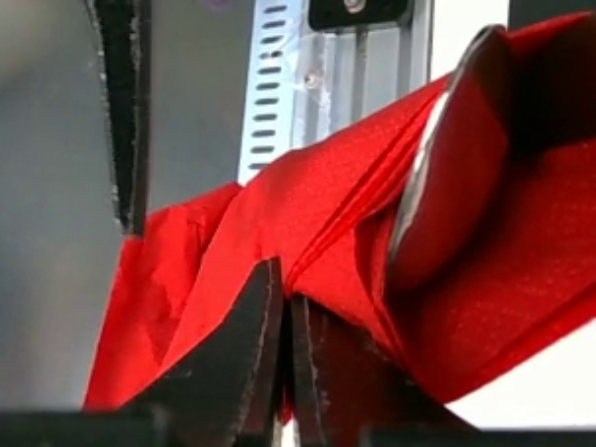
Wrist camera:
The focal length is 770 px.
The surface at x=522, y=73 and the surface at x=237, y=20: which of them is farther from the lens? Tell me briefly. The surface at x=237, y=20 sits farther back.
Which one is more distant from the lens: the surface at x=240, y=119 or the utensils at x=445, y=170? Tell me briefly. I think the surface at x=240, y=119.
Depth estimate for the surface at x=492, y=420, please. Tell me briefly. The camera is 41 cm from the surface at x=492, y=420.
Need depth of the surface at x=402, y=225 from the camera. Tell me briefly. I'd estimate 10 cm.
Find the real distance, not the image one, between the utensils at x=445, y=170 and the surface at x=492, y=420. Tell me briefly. About 34 cm, straight-line.
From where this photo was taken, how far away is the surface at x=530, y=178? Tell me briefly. 11 cm from the camera.
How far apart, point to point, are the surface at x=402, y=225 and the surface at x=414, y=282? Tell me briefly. Roughly 1 cm.
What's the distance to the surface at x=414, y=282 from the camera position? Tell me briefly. It's 11 cm away.
